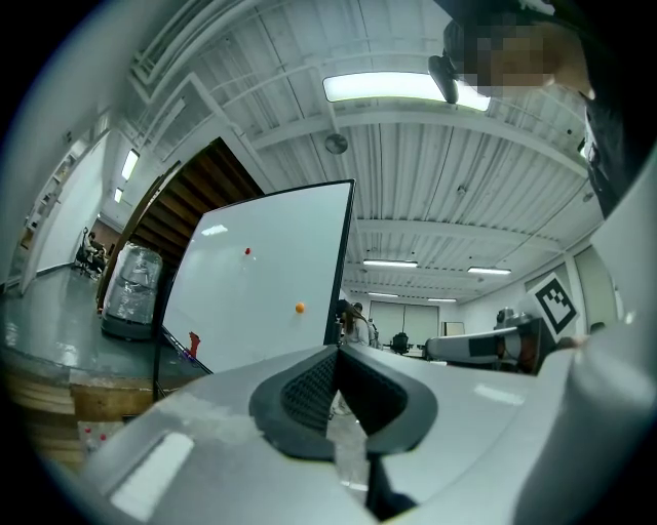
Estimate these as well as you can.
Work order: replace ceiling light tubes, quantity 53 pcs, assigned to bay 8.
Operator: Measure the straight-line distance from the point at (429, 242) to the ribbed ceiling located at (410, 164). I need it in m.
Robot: 1.76 meters
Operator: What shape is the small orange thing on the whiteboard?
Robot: Round.
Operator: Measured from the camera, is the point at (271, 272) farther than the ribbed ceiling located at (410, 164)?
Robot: no
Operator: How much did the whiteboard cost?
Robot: The photo can't tell that.
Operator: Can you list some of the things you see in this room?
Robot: There's a whiteboard, ceiling lights, a black-and-white square marker, something wrapped in clear plastic, and a person at the top right.
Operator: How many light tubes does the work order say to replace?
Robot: 53 pcs.
